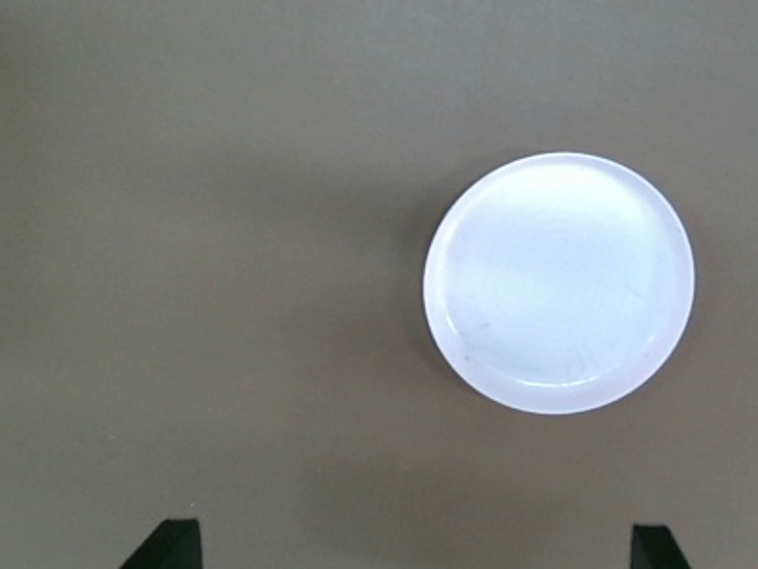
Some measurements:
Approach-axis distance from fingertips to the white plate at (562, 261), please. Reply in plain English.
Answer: About 35 cm.
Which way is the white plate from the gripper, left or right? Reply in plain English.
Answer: right
